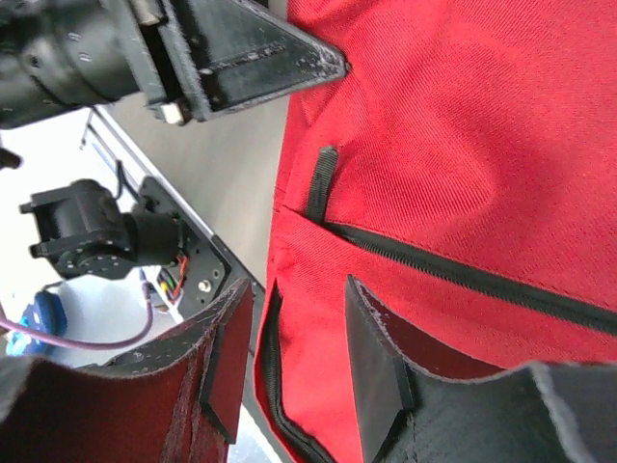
1. If the black zipper at 553,304 must end up exactly halfway across the photo, which way does it travel, right or left?
Left.
2. Is the strip of image to the left of the black zipper at 553,304 wider than the strip to its right?
Yes.
